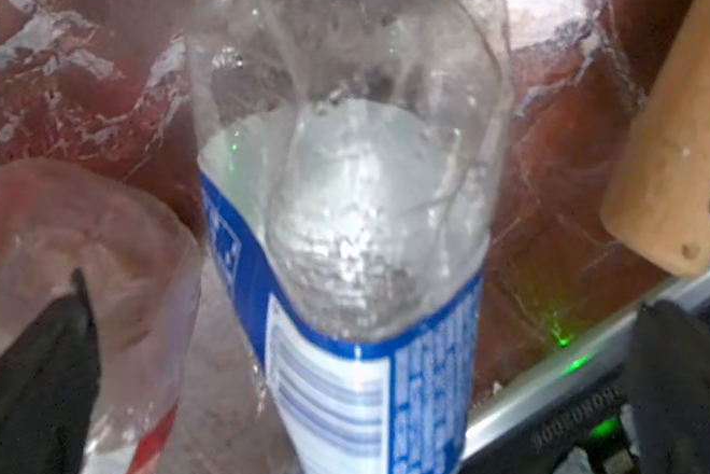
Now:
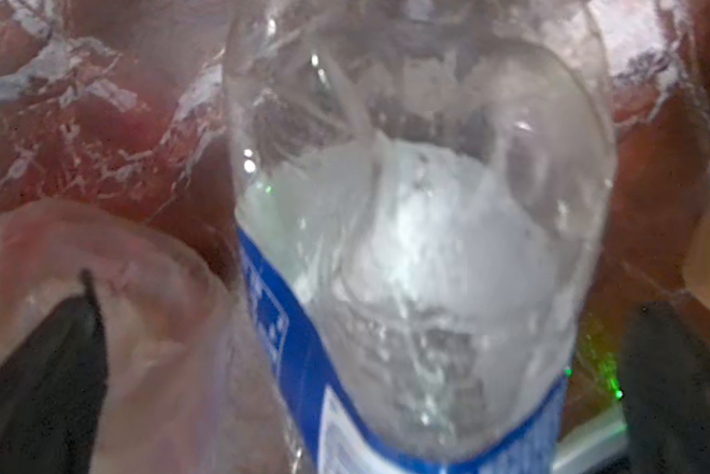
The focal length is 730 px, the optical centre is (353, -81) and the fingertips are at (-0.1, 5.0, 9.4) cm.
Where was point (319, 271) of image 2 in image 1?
[266, 198]
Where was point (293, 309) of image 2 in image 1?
[244, 235]
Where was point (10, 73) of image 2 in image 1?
out of view
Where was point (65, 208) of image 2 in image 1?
[47, 166]
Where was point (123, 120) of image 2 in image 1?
[100, 87]
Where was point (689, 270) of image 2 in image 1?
[603, 209]
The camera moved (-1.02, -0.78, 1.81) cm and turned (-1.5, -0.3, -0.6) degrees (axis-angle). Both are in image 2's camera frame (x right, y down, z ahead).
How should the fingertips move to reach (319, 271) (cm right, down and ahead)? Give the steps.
Same point in image 1: (266, 198)
Lens distortion: small
Corrected for the turn = (266, 198) rotated by (1.5, 0.3, 0.6) degrees = (268, 175)
Shift in y = 175 - 271 = -96 px
Pixels from centre = 175 - (-81) = 256 px
Depth = (focal length * move down - pixels from centre * move ahead) / shift = (730 * (-0.78) - 256 * 1.81) / (-96) = (-569.4 - 463.36) / (-96) = -1032.76 / (-96) = 10.8 cm
Right of the camera: about -0.5 cm
Down from the camera: about 4.8 cm
From the fingertips = (right, down, depth) - fingertips = (-0.5, 4.8, 10.8) - (-0.1, 5.0, 9.4) = (-0.4, -0.2, 1.4) cm
If I closed now, would that point be between the fingertips? maybe
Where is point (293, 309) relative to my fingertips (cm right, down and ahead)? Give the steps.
Same point in image 1: (244, 235)
Lens distortion: small
Corrected for the turn = (244, 235) rotated by (1.5, 0.3, 0.6) degrees = (246, 211)
Shift in y = 211 - 309 = -98 px
Pixels from centre = 211 - (-81) = 292 px
Depth = (focal length * move down - pixels from centre * move ahead) / shift = (730 * (-0.78) - 292 * 1.81) / (-98) = (-569.4 - 528.52) / (-98) = -1097.92 / (-98) = 11.2 cm
Right of the camera: about -0.9 cm
Down from the camera: about 5.6 cm
From the fingertips = (right, down, depth) - fingertips = (-0.9, 5.6, 11.2) - (-0.1, 5.0, 9.4) = (-0.8, 0.6, 1.8) cm
If I closed now, would that point be between the fingertips? maybe
